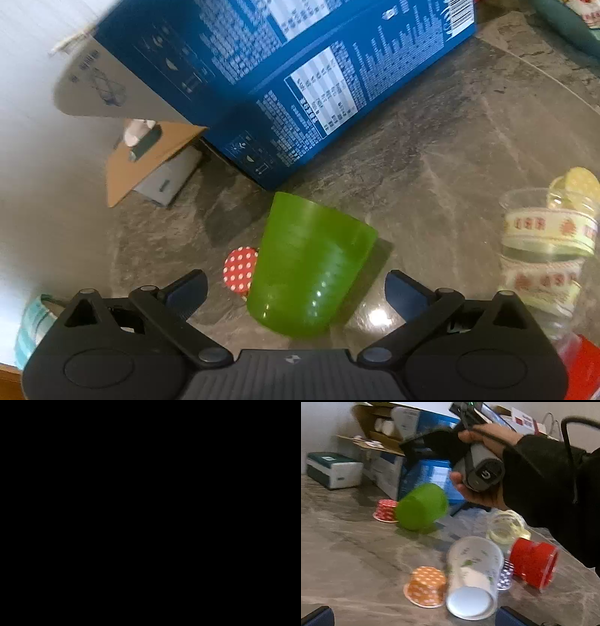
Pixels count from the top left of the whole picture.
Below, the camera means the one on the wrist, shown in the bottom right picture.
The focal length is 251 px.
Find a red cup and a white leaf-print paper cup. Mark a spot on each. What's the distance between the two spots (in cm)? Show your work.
Red cup: pixel (535, 563), depth ~ 32.6 cm
White leaf-print paper cup: pixel (472, 579), depth ~ 25.2 cm
Offset across the image ~ 11.2 cm
Depth offset = 32.6 - 25.2 = 7.4 cm
Distance = sqrt(offset across the image**2 + depth offset**2) = sqrt(11.2**2 + 7.4**2) = 13.4 cm
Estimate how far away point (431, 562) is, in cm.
36.5
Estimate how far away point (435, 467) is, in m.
0.527
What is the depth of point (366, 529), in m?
0.412
